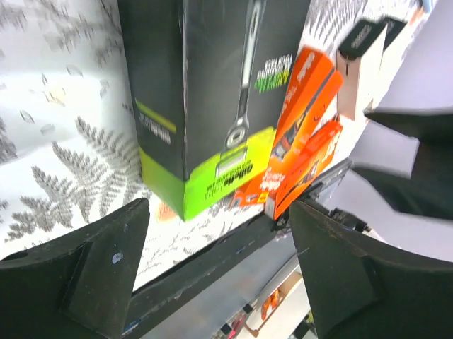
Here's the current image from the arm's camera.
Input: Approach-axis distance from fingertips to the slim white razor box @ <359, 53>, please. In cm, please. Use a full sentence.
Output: The gripper's remaining advance to be level with the slim white razor box @ <359, 53> is 24.8 centimeters.
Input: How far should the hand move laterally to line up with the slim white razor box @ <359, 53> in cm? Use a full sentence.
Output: With respect to the gripper tips, the lateral displacement of the slim white razor box @ <359, 53> is 17.0 centimeters right.
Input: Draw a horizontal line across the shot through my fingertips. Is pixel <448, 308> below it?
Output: Yes.
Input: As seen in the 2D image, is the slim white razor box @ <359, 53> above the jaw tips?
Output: Yes.
